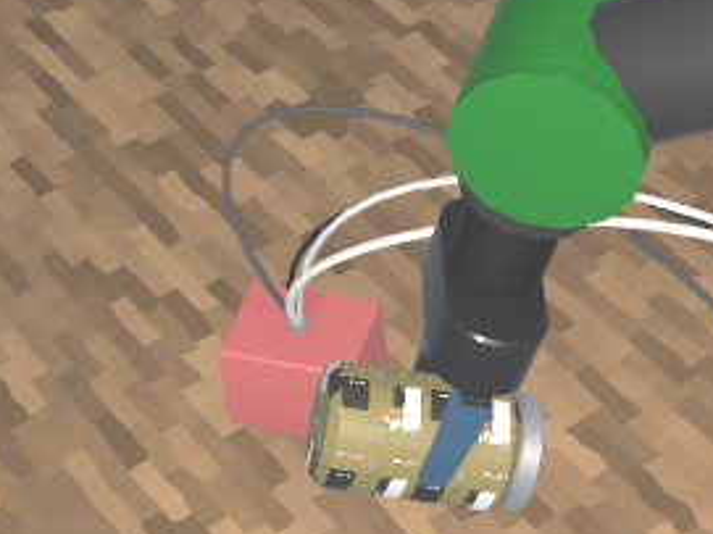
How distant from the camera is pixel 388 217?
1.501 metres

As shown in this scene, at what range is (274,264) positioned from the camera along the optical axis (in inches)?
57.99

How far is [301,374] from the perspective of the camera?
1279 mm

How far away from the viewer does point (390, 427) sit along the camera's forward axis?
1009 millimetres

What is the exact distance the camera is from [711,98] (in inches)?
31.29

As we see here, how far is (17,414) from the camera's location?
137.8cm
